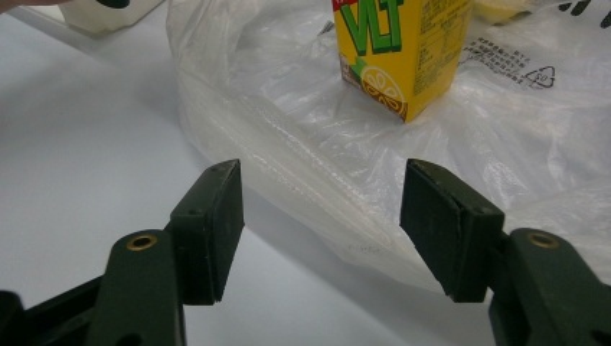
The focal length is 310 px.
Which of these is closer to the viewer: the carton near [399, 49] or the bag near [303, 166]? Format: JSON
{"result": "carton"}

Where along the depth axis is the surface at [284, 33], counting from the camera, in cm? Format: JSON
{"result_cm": 28}

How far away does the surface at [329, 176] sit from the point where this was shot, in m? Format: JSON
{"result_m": 0.19}

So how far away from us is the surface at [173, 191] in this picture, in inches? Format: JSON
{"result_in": 8}

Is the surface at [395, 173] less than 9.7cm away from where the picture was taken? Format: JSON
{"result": false}

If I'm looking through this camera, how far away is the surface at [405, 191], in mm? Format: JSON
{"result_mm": 103}

